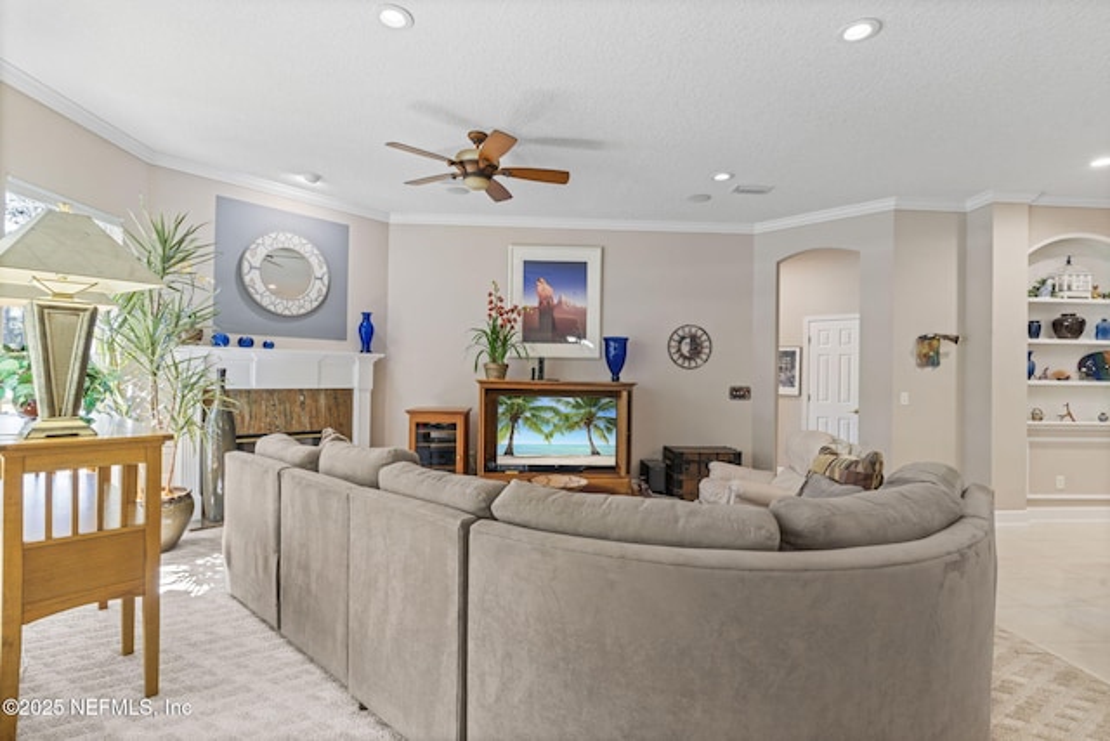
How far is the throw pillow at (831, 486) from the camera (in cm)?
233.8
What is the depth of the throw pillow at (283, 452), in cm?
261.3
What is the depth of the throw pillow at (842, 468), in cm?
272.1
